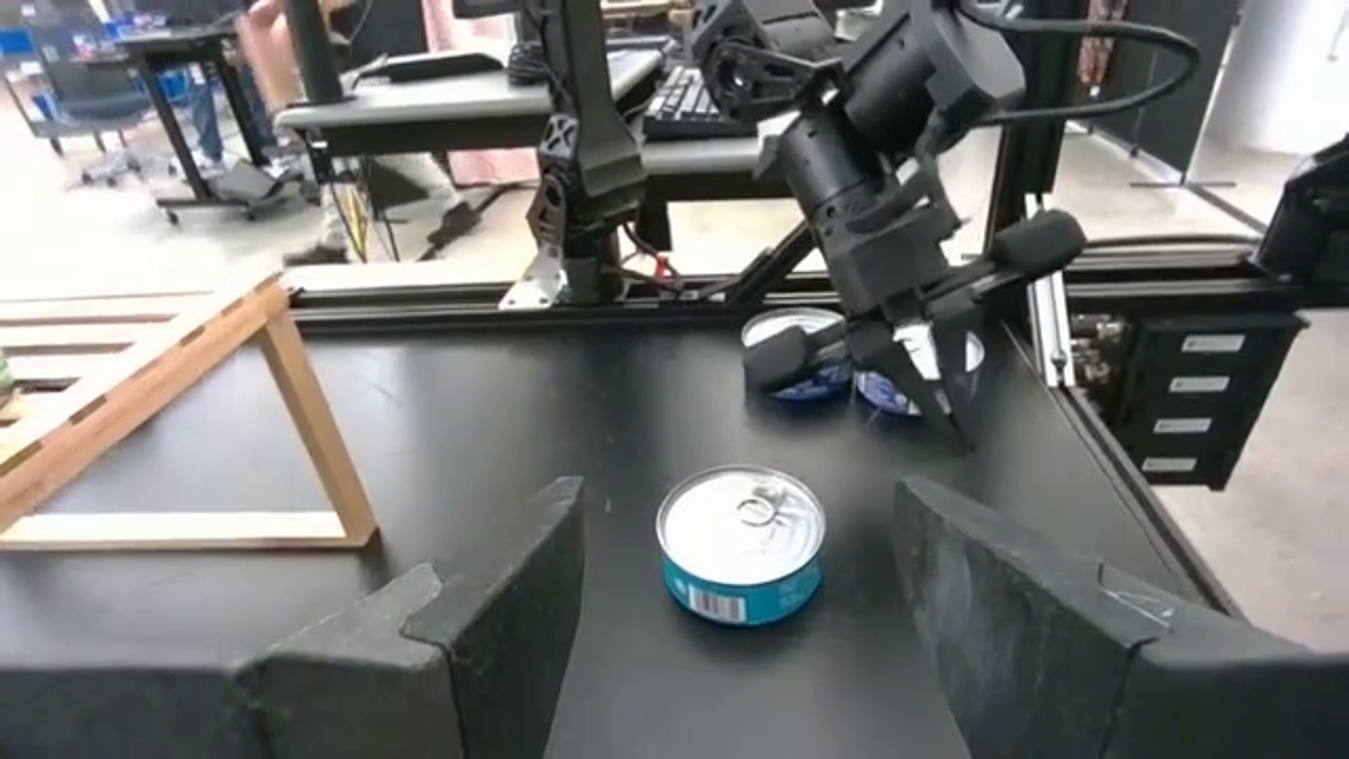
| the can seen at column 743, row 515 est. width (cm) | 7.9 |
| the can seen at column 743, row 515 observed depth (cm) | 35.6 |
